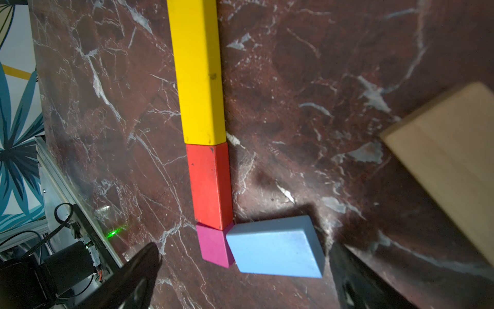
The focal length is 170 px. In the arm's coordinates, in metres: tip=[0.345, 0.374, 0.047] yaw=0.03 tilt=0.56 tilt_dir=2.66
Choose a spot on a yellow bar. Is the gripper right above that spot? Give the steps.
Yellow bar: pixel (191, 14)
Spot straight below the gripper: (259, 228)
Offset right in the image ≈ -0.044 m
Offset up in the image ≈ 0.122 m
Image right, in the arm's axes = (cos(yaw), sin(yaw)) = (cos(0.03), sin(0.03)) = (1.000, 0.030)
Image up, in the arm's axes = (-sin(yaw), cos(yaw)) = (-0.030, 1.000)
Move = offset right × image right + offset up × image up = -0.044 × (1.000, 0.030) + 0.122 × (-0.030, 1.000) = (-0.048, 0.121) m
New position = tip + move = (0.345, 0.374) + (-0.048, 0.121) = (0.297, 0.495) m
Distance to move = √((-0.048)² + 0.121²) = 0.130 m
Lined up (within 0.02 m)? 0.130 ≥ 0.02, so no
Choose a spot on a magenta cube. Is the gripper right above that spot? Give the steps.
Magenta cube: pixel (215, 249)
Spot straight below the gripper: (259, 228)
Offset right in the image ≈ -0.038 m
Offset up in the image ≈ -0.031 m
Image right, in the arm's axes = (cos(yaw), sin(yaw)) = (cos(0.03), sin(0.03)) = (1.000, 0.030)
Image up, in the arm's axes = (-sin(yaw), cos(yaw)) = (-0.030, 1.000)
Move = offset right × image right + offset up × image up = -0.038 × (1.000, 0.030) + (-0.031) × (-0.030, 1.000) = (-0.037, -0.032) m
New position = tip + move = (0.345, 0.374) + (-0.037, -0.032) = (0.308, 0.342) m
Distance to move = √((-0.037)² + (-0.032)²) = 0.049 m
Lined up (within 0.02 m)? 0.049 ≥ 0.02, so no
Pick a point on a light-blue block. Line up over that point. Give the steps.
Light-blue block: pixel (273, 247)
Spot straight below the gripper: (259, 228)
Offset right in the image ≈ 0.010 m
Offset up in the image ≈ -0.008 m
Image right, in the arm's axes = (cos(yaw), sin(yaw)) = (cos(0.03), sin(0.03)) = (1.000, 0.030)
Image up, in the arm's axes = (-sin(yaw), cos(yaw)) = (-0.030, 1.000)
Move = offset right × image right + offset up × image up = 0.010 × (1.000, 0.030) + (-0.008) × (-0.030, 1.000) = (0.010, -0.008) m
New position = tip + move = (0.345, 0.374) + (0.010, -0.008) = (0.355, 0.366) m
Distance to move = √(0.010² + (-0.008)²) = 0.013 m
Lined up already (within 0.02 m)? 0.013 < 0.02, so yes
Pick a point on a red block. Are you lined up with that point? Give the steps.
Red block: pixel (208, 158)
Spot straight below the gripper: (259, 228)
Offset right in the image ≈ -0.039 m
Offset up in the image ≈ 0.040 m
Image right, in the arm's axes = (cos(yaw), sin(yaw)) = (cos(0.03), sin(0.03)) = (1.000, 0.030)
Image up, in the arm's axes = (-sin(yaw), cos(yaw)) = (-0.030, 1.000)
Move = offset right × image right + offset up × image up = -0.039 × (1.000, 0.030) + 0.040 × (-0.030, 1.000) = (-0.040, 0.039) m
New position = tip + move = (0.345, 0.374) + (-0.040, 0.039) = (0.305, 0.413) m
Distance to move = √((-0.040)² + 0.039²) = 0.056 m
Lined up (within 0.02 m)? 0.056 ≥ 0.02, so no
